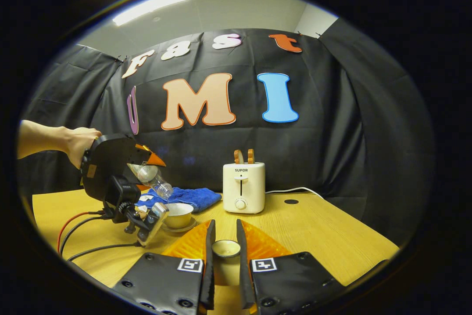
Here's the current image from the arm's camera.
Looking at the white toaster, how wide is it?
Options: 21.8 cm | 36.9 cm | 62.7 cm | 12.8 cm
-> 12.8 cm
